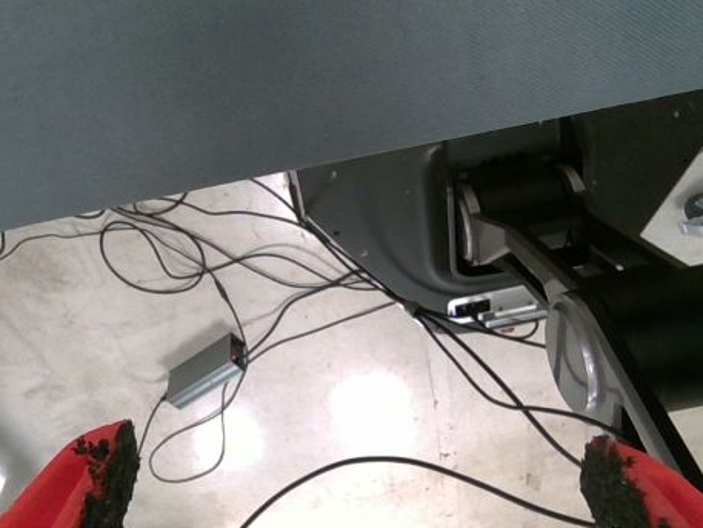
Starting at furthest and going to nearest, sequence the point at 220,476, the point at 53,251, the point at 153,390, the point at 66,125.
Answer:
the point at 220,476 > the point at 153,390 > the point at 53,251 > the point at 66,125

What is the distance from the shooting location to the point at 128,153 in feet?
0.679

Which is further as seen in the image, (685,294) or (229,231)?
(229,231)

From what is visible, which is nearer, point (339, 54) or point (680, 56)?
point (339, 54)

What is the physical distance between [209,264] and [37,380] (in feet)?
1.994

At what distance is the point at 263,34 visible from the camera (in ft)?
0.636

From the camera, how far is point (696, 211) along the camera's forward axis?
1.455m

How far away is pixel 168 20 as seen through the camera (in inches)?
7.33

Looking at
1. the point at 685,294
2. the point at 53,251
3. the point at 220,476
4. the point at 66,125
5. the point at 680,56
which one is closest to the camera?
the point at 66,125

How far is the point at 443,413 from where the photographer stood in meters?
1.857

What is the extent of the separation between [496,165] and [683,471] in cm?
59.4

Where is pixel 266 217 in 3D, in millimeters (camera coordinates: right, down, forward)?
(-189, -101, 1336)

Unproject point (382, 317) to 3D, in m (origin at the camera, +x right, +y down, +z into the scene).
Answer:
(0.078, 0.142, 1.576)

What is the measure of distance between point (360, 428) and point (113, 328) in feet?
2.666

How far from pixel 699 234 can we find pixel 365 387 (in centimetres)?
91.7

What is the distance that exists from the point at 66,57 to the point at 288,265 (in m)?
1.239

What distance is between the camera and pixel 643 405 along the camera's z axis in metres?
0.458

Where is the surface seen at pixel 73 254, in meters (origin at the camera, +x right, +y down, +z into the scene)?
(-0.627, -0.022, 1.312)

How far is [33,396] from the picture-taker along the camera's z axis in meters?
1.551

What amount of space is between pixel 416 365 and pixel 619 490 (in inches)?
64.81

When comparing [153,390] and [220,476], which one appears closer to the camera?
[153,390]

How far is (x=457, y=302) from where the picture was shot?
107.1cm

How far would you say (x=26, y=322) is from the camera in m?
1.405
